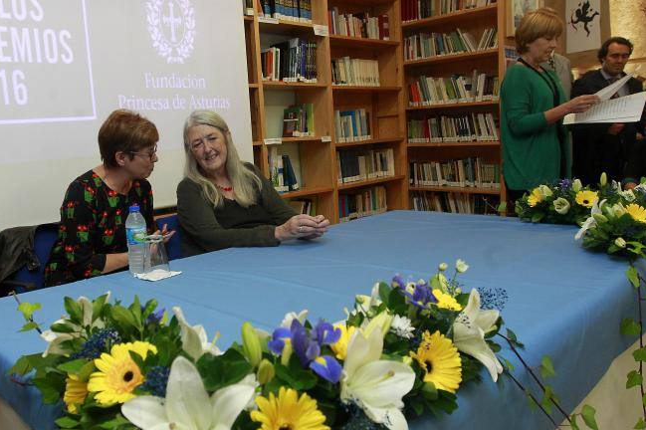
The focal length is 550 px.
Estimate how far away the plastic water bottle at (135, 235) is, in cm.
168.8
